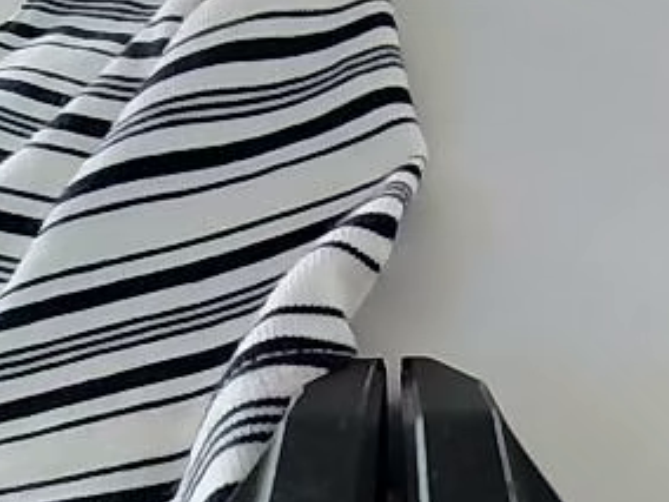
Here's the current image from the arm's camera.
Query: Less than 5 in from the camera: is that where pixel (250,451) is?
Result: Yes.
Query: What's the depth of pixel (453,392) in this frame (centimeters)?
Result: About 8.6 cm.
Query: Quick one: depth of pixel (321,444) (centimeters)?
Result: About 7.5 cm.
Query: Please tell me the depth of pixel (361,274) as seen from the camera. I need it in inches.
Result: About 4.3 in.
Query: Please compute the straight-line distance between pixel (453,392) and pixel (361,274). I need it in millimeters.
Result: About 29 mm.
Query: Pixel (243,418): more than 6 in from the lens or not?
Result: No.
